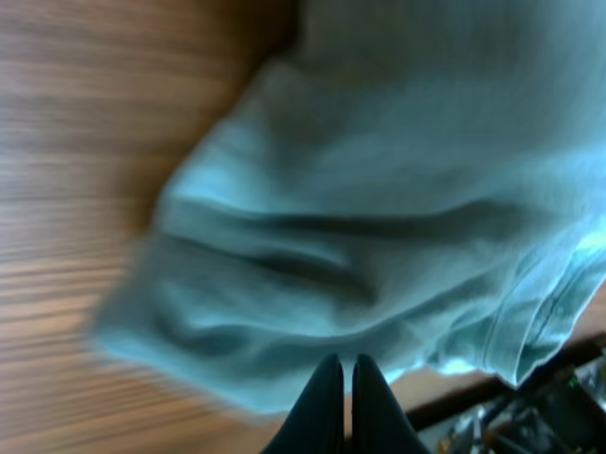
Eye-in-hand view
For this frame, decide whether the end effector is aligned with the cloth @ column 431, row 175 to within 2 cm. No.
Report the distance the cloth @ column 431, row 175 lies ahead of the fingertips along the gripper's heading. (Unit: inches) About 1.9 in, forward only.
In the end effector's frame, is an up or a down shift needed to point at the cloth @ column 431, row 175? You'd move up.
